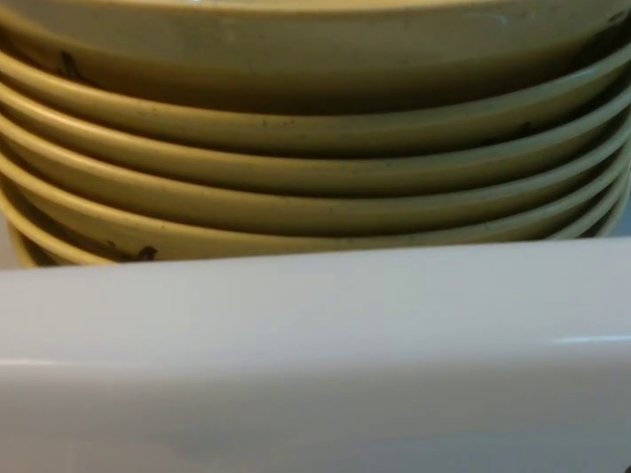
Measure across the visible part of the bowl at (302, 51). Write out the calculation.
True size ≈ 12.5 cm
Edges: (27, 52), (578, 52)
Size in pixels = 578 − 27 = 551 px
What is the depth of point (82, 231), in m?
0.208
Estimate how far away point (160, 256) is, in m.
0.199
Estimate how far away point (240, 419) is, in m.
0.125
